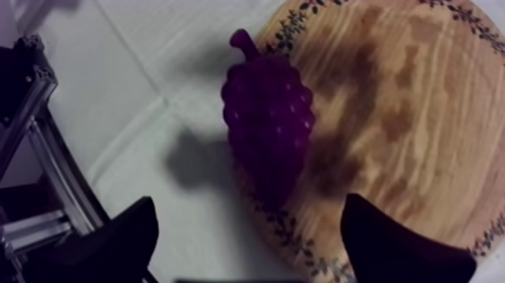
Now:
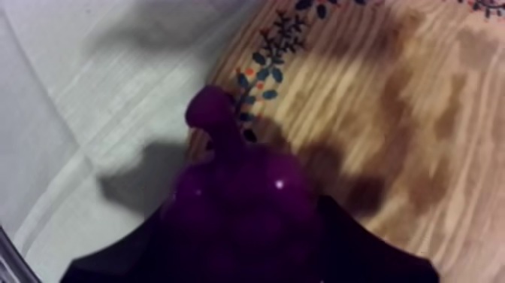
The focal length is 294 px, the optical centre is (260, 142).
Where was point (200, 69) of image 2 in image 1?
hidden
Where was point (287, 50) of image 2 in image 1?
[295, 31]
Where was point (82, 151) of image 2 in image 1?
[162, 96]
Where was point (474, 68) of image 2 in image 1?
[424, 42]
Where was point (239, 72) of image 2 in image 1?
[267, 44]
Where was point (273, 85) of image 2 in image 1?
[287, 51]
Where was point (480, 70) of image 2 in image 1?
[429, 43]
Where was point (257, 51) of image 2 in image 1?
[278, 32]
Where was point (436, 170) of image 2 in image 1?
[401, 109]
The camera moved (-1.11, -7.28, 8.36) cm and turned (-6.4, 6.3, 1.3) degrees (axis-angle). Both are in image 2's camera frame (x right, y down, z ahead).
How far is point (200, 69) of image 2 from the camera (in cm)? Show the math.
In image 1: hidden, so can't triangulate
Estimated depth ≈ 14.5 cm
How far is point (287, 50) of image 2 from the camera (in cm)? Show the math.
In image 1: (295, 31)
Lens distortion: too large to triangulate
Estimated depth ≈ 13.7 cm
